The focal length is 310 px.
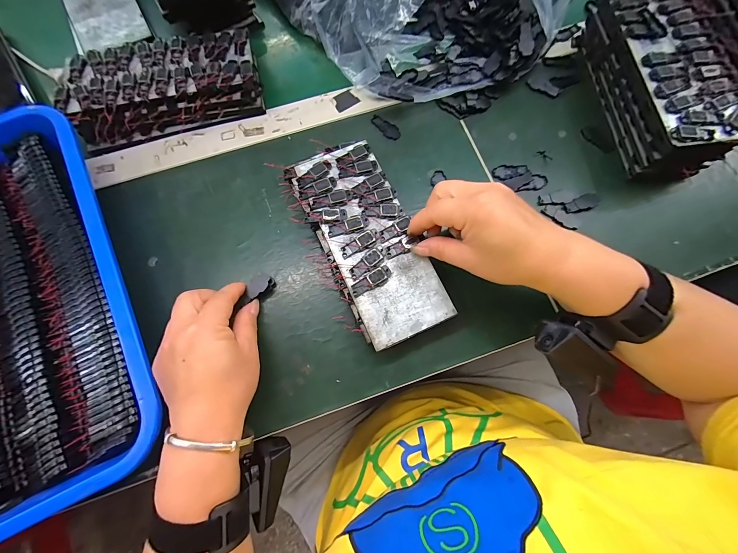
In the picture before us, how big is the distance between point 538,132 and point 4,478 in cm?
58.5

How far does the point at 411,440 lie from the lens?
312 millimetres

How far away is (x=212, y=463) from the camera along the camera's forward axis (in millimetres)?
213

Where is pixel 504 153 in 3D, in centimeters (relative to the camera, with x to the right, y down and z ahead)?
(15.2, -13.8, 34.8)

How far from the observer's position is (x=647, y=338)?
229mm

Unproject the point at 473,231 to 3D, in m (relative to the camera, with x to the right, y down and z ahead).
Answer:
(0.077, -0.033, 0.228)

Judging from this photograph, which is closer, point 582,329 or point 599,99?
point 582,329

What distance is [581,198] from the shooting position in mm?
332

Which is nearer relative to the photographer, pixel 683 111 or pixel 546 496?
pixel 546 496

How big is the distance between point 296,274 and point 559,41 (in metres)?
0.44

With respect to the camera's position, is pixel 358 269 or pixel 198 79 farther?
pixel 198 79

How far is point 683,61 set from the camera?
30.6cm

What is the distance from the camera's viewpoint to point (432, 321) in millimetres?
273

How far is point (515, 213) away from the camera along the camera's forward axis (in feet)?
0.72

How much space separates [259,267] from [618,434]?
1.25 m

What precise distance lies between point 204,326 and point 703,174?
1.692ft

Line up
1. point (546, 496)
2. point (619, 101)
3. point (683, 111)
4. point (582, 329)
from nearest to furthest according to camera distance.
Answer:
1. point (546, 496)
2. point (582, 329)
3. point (683, 111)
4. point (619, 101)

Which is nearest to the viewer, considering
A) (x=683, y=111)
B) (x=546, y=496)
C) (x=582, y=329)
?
(x=546, y=496)

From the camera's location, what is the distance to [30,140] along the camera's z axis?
0.31m

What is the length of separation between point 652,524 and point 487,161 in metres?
0.32

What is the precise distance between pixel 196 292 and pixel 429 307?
0.20m

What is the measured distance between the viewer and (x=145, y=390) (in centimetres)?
23.9

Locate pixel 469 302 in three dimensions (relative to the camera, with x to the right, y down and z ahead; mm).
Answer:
(97, 25, 299)
